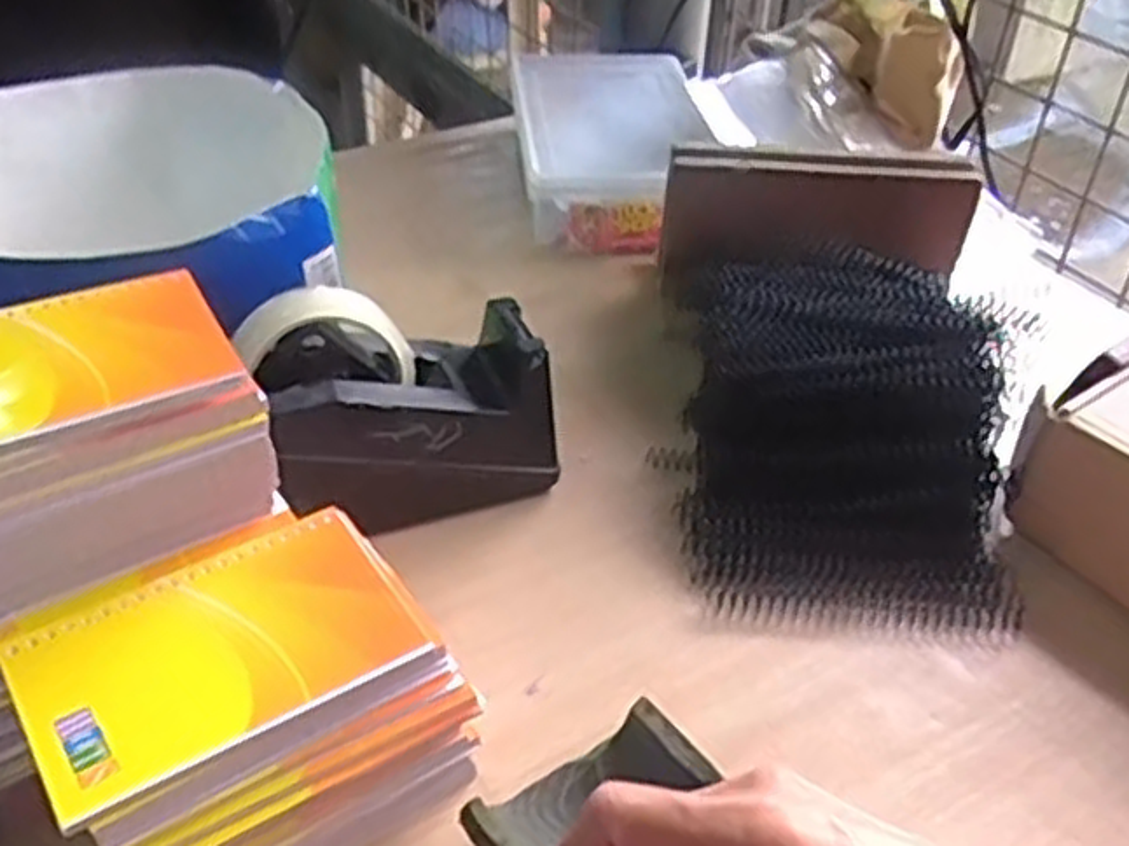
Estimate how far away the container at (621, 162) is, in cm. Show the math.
Edge pixels: (517, 137), (714, 137)
Real size ≈ 15.9 cm
Size in the image = 714 − 517 = 197 px
Focal length ≈ 1080 px
Depth = focal length × real size / size in the image = 1080 × 15.9 / 197 = 87.2 cm
